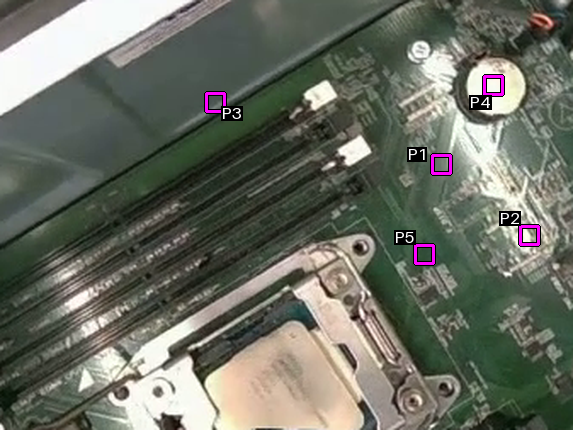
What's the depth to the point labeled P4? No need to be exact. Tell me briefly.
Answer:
23 cm, roughly.
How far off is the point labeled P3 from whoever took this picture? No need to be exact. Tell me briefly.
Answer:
Looks like 22 cm.
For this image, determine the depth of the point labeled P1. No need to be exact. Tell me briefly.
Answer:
Somewhere near 23 cm.
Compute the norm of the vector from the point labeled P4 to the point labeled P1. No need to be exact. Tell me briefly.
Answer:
Estimated: 3 cm.
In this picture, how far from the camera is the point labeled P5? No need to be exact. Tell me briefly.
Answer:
The depth is 23 cm.
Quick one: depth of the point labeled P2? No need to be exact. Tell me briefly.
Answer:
Close to 23 cm.
